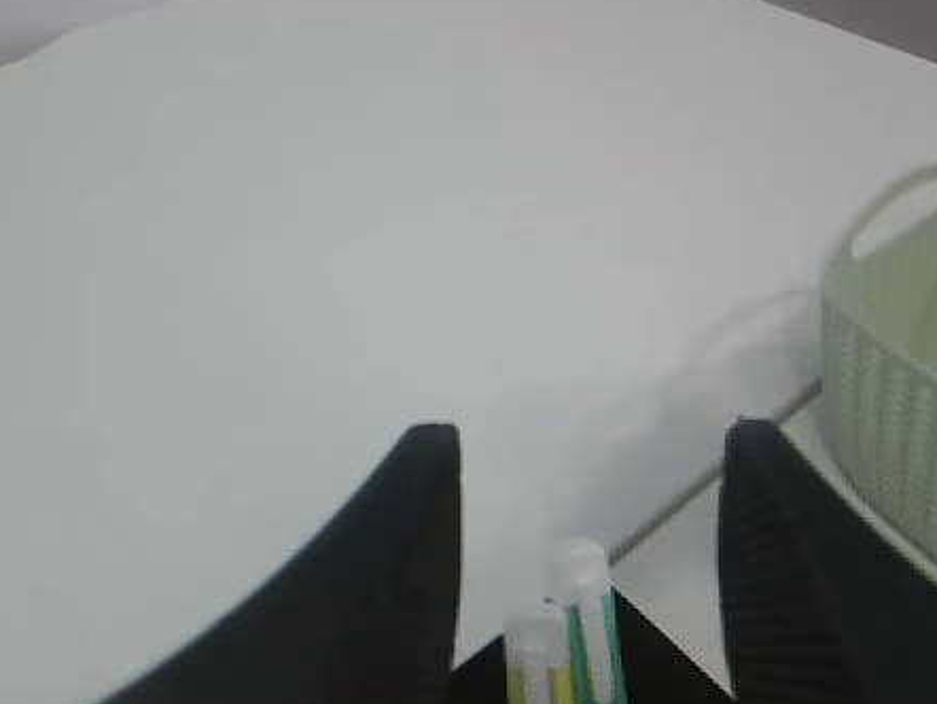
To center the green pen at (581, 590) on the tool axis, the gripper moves 0.1 cm left and 9.8 cm down.
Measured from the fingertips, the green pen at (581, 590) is 13.9 cm away.
